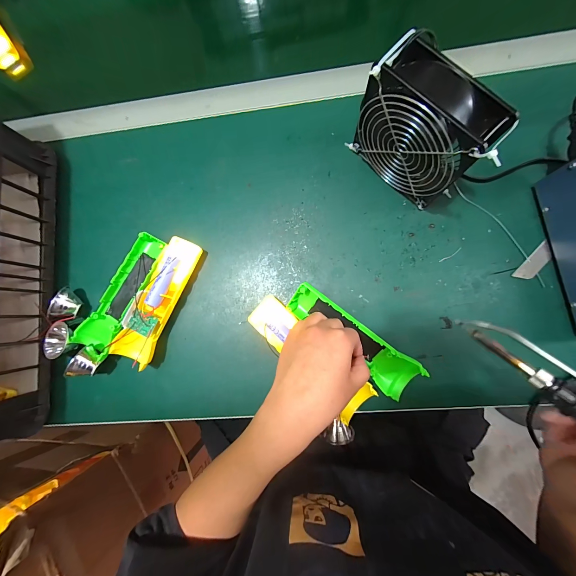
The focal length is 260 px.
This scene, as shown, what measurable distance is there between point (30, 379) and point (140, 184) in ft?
0.96

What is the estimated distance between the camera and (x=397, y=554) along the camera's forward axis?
200 mm

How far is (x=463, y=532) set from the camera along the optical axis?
207 mm

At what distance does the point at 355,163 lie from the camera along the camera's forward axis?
13.03 inches

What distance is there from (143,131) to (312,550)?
0.50 meters

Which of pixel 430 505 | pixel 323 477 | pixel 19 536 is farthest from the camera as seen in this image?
pixel 19 536

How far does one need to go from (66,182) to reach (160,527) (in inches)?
17.56

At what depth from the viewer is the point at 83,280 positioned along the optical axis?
0.36 metres

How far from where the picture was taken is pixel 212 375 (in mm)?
332

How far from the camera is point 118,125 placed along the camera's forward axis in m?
0.37

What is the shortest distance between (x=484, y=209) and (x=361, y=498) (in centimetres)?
34.3

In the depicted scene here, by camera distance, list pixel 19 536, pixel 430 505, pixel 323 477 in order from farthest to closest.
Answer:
pixel 19 536, pixel 323 477, pixel 430 505

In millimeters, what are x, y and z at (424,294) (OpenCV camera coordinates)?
(164, 8, 313)

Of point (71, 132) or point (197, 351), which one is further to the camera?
point (71, 132)

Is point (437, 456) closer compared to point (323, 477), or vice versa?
point (323, 477)

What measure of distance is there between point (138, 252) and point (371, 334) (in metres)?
0.31

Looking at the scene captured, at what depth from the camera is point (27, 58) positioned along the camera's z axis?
0.41 m

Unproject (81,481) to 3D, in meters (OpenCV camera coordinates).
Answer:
(-0.358, 0.336, 0.451)

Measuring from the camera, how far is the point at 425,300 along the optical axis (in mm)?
312

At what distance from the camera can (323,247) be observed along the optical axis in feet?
1.08

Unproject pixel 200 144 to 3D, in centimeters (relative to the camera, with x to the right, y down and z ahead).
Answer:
(-11.9, -19.5, 35.2)

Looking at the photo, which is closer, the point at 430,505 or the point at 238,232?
the point at 430,505

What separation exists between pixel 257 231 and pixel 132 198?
0.19 metres
